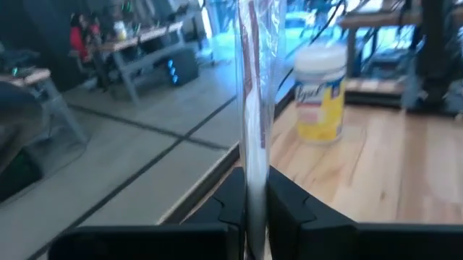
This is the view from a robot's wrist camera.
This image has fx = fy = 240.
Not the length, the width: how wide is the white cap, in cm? 9.8 cm or so.
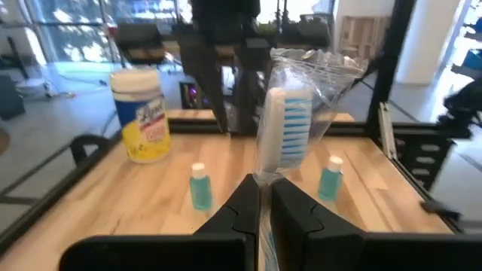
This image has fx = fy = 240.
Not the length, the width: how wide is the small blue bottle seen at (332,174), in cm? 3.7 cm or so.
